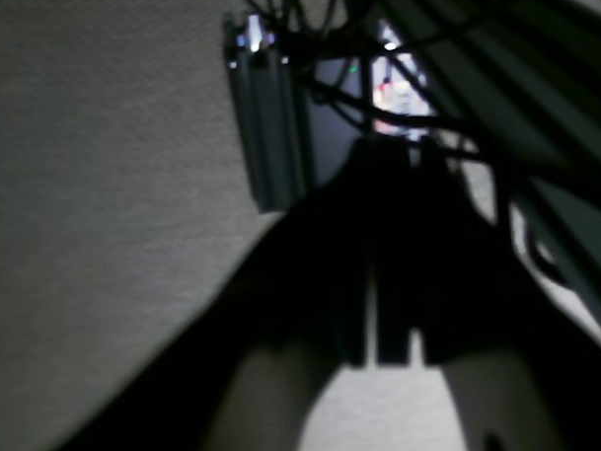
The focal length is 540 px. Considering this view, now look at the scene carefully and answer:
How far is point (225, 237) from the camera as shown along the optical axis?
704 millimetres

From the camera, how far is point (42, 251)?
28.12 inches

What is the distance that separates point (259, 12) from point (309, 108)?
4.07 inches

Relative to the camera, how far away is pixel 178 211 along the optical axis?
2.230 feet

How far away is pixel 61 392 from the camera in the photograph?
86.3cm

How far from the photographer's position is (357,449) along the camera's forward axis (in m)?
0.956

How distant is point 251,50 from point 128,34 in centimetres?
12.0

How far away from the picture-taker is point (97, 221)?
2.261ft

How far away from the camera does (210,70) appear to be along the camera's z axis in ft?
1.899

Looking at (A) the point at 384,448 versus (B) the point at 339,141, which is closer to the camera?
(B) the point at 339,141

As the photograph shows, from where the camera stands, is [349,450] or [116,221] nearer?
[116,221]

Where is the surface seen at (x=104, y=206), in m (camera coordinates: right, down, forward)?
(-0.223, -0.022, 0.676)

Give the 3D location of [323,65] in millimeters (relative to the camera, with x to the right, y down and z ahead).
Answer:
(25, -159, 535)

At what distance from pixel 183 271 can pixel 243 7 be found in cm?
34.9

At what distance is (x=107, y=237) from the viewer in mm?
703

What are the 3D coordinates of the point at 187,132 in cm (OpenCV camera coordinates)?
(-11.9, -10.2, 62.1)

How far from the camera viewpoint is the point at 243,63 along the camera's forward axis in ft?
1.812

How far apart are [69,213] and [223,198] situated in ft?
0.578

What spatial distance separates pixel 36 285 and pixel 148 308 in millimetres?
135

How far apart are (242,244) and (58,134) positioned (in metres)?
0.235
